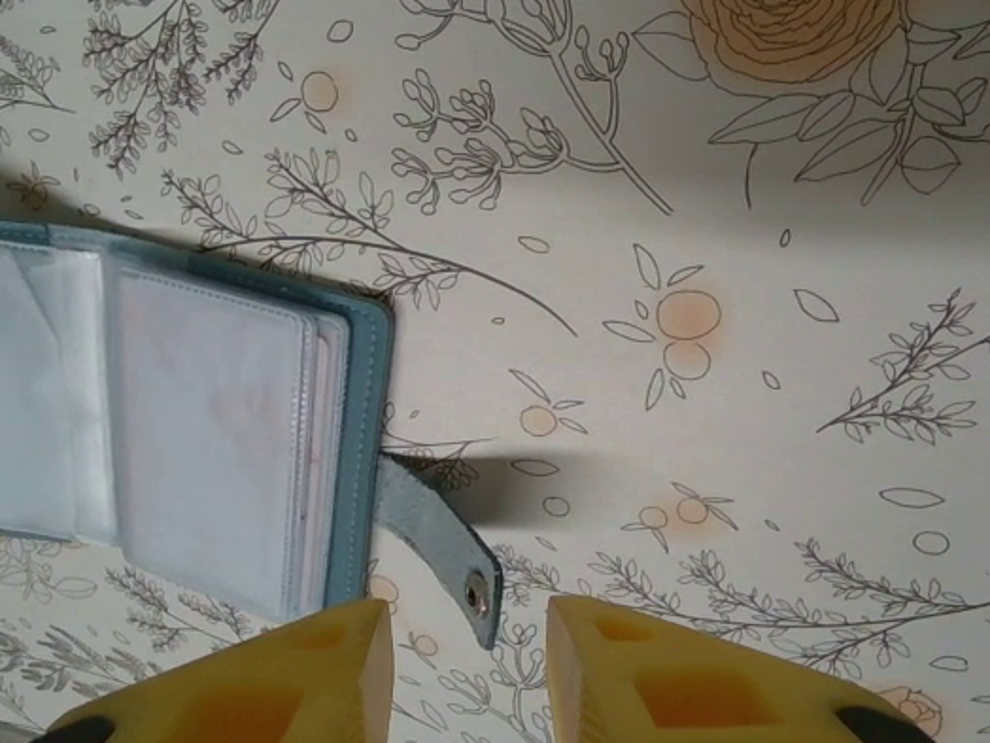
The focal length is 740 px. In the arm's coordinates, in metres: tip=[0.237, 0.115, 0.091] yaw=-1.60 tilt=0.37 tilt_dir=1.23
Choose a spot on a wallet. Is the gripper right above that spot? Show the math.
Wallet: at (172, 405)
Going straight down, the gripper lands at: (592, 395)
Offset right in the image ≈ -0.110 m
Offset up in the image ≈ -0.012 m
Image right, in the arm's axes = (cos(yaw), sin(yaw)) = (cos(-1.60), sin(-1.60)) = (-0.029, -1.000)
Image up, in the arm's axes = (-sin(yaw), cos(yaw)) = (1.000, -0.029)
Move = offset right × image right + offset up × image up = -0.110 × (-0.029, -1.000) + (-0.012) × (1.000, -0.029) = (-0.009, 0.110) m
Target = tip + move = (0.237, 0.115) + (-0.009, 0.110) = (0.228, 0.225) m
Distance to move = √((-0.009)² + 0.110²) = 0.110 m
Lined up (within 0.02 m)? 0.110 ≥ 0.02, so no
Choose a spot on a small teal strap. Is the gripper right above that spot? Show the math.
Small teal strap: at (410, 509)
Going straight down, the gripper lands at: (592, 395)
Offset right in the image ≈ -0.045 m
Offset up in the image ≈ -0.034 m
Image right, in the arm's axes = (cos(yaw), sin(yaw)) = (cos(-1.60), sin(-1.60)) = (-0.029, -1.000)
Image up, in the arm's axes = (-sin(yaw), cos(yaw)) = (1.000, -0.029)
Move = offset right × image right + offset up × image up = -0.045 × (-0.029, -1.000) + (-0.034) × (1.000, -0.029) = (-0.033, 0.046) m
Target = tip + move = (0.237, 0.115) + (-0.033, 0.046) = (0.204, 0.161) m
Distance to move = √((-0.033)² + 0.046²) = 0.057 m
Lined up (within 0.02 m)? 0.057 ≥ 0.02, so no
